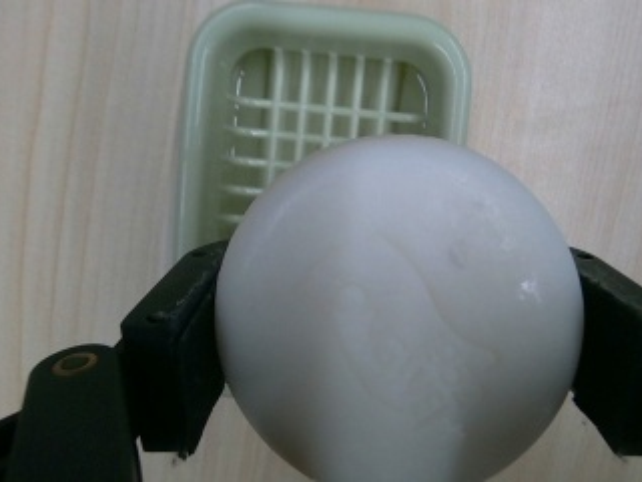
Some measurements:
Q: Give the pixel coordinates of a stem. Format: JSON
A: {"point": null}
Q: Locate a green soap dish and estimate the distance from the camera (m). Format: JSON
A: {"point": [211, 91], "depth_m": 0.135}
